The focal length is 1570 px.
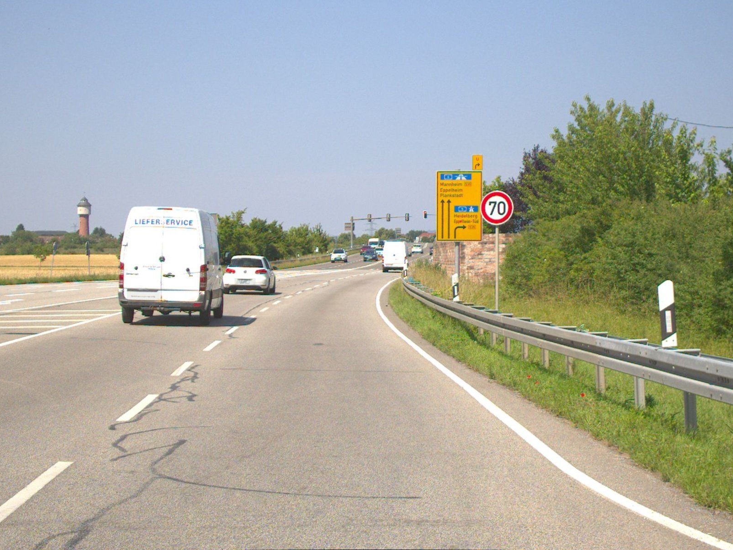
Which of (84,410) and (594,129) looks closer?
(84,410)

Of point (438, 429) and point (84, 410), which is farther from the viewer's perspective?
point (84, 410)

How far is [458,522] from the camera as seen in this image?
29.9ft

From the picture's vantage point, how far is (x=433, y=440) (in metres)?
13.3

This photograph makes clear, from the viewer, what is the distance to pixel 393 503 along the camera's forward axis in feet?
32.4

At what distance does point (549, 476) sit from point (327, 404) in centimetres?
567

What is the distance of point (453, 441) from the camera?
13161 millimetres

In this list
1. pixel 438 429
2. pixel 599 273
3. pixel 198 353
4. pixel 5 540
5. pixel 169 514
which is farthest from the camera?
pixel 599 273

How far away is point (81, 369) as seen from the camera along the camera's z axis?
20835 mm

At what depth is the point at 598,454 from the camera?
490 inches

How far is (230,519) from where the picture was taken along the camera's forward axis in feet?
30.3

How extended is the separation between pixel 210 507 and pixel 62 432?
4129 millimetres

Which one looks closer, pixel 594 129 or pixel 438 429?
pixel 438 429

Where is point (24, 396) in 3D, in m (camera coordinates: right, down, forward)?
(-3.65, 1.29, 16.77)

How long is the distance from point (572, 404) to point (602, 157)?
3287 cm

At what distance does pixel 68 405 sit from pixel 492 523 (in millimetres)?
7920

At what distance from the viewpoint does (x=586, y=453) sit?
1243 centimetres

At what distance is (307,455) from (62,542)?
4.04m

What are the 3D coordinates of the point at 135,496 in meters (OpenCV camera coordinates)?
(-1.47, 1.40, 10.03)

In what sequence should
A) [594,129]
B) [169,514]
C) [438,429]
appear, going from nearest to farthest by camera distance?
1. [169,514]
2. [438,429]
3. [594,129]

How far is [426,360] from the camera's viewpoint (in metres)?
24.5

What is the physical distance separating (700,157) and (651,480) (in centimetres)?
3720

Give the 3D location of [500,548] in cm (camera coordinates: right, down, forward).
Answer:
(72, 146, 842)
